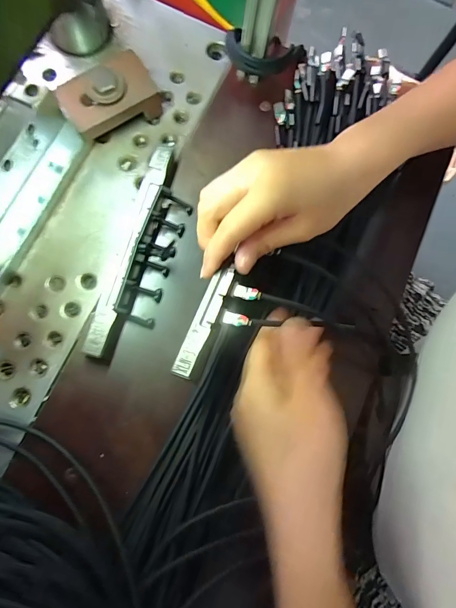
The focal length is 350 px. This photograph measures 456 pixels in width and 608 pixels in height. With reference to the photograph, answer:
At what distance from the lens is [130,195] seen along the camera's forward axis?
299 millimetres

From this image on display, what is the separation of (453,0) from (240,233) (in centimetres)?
198.7

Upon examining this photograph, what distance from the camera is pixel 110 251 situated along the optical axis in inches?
11.32

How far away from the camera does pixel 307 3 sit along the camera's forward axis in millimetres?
1425

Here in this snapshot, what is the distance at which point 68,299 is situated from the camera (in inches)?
11.03

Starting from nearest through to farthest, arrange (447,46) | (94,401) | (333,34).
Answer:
(94,401) → (447,46) → (333,34)

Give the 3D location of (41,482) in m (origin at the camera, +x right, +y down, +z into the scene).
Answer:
(-0.134, 0.129, 0.252)

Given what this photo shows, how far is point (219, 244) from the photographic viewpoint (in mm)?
237

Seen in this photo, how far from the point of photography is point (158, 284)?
289 mm

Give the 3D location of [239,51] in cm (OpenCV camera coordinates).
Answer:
(1.0, -21.9, 30.4)

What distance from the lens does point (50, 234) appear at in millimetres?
289

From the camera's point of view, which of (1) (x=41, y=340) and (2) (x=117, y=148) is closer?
(1) (x=41, y=340)

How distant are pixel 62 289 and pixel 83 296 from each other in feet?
0.057

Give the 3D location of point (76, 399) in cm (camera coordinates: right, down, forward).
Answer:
(-11.6, 7.3, 26.9)

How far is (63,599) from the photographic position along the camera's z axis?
0.682ft

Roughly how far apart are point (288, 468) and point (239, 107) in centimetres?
30.1

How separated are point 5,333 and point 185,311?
14.0 centimetres

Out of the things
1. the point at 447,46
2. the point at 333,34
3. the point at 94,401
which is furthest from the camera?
the point at 333,34

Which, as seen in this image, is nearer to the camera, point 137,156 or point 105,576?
point 105,576

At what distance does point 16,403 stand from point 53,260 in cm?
11.3

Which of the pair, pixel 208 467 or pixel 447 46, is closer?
pixel 208 467

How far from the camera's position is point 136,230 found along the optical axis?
278 millimetres

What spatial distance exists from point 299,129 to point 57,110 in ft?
0.675
